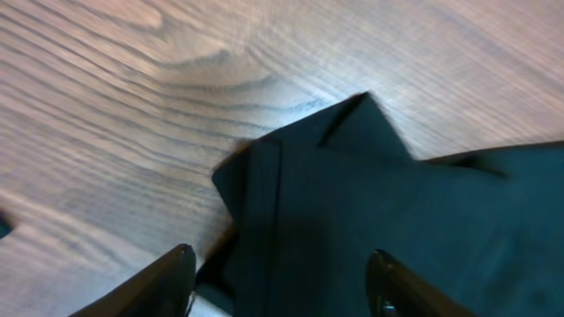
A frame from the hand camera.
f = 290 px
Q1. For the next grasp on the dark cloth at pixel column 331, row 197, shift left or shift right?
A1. Right.

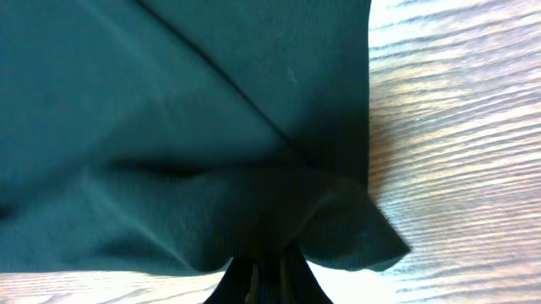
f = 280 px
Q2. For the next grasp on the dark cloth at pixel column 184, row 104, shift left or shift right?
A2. Left.

